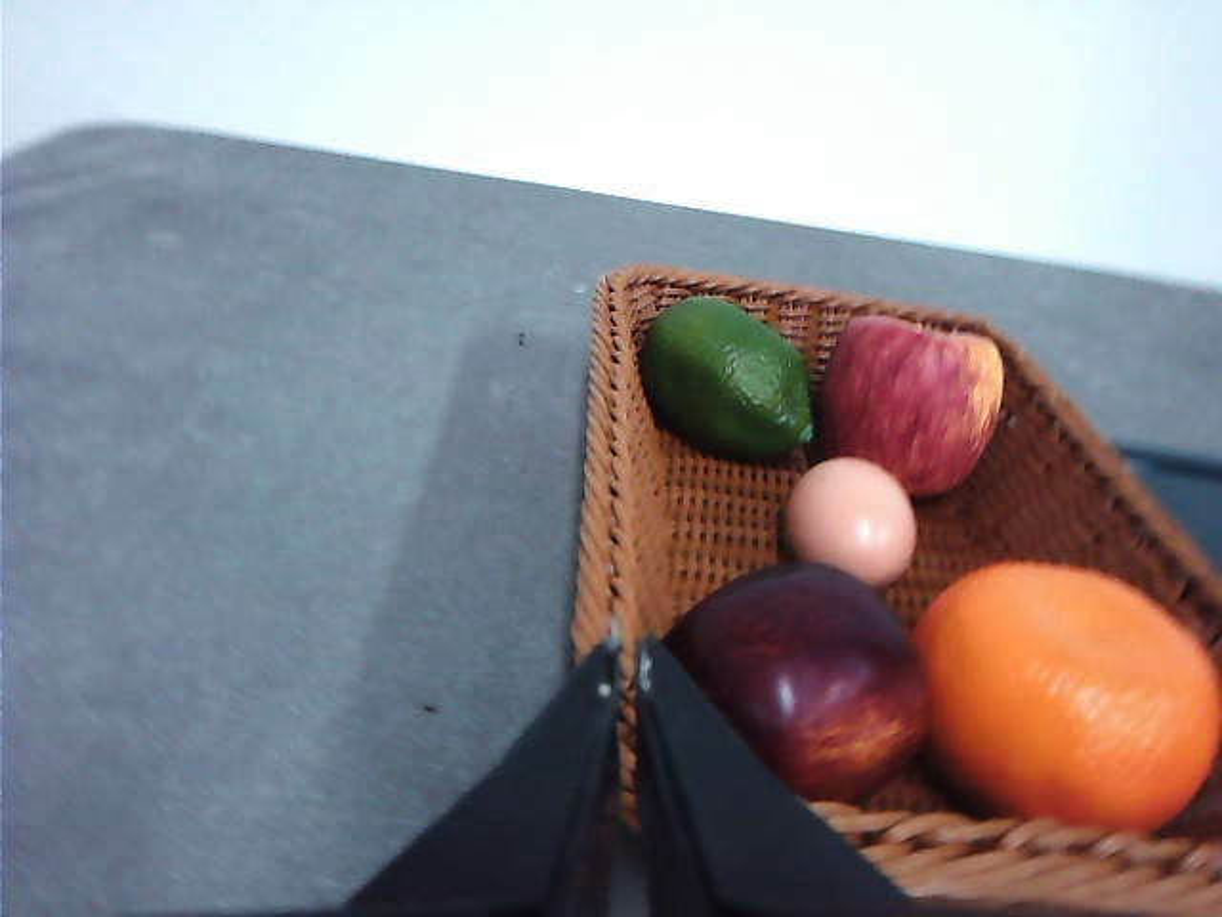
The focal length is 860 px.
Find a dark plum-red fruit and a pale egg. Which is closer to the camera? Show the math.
Dark plum-red fruit: pixel (810, 675), depth ≈ 20.0 cm
Pale egg: pixel (852, 516), depth ≈ 29.6 cm
Comparison: 20.0 < 29.6
Closer: dark plum-red fruit
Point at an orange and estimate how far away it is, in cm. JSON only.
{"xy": [1068, 694], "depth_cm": 21.0}
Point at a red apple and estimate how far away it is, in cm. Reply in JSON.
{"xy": [915, 402], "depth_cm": 33.4}
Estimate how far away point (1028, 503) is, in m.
0.341
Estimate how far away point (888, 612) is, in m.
0.223
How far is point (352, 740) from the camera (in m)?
0.244
